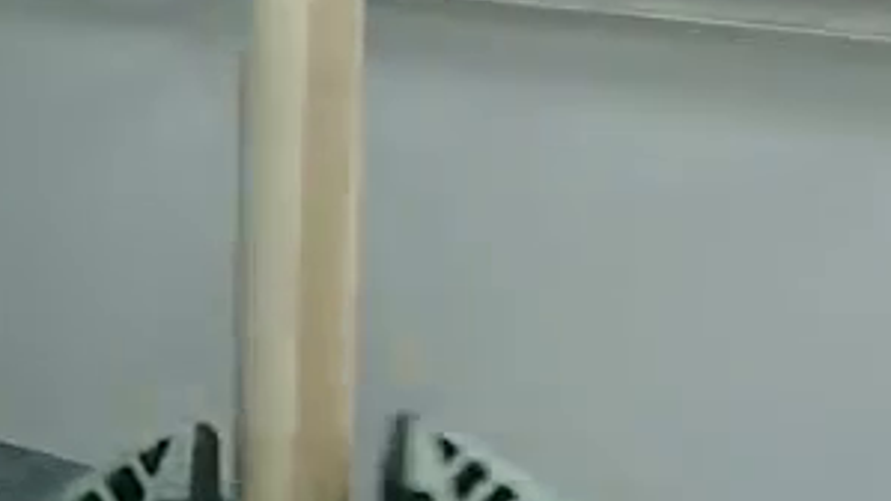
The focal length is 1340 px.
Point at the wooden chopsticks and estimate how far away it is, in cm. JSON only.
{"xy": [302, 16], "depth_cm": 11.7}
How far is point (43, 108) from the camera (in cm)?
54.7
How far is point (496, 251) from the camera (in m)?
0.493
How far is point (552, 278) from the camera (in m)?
0.488
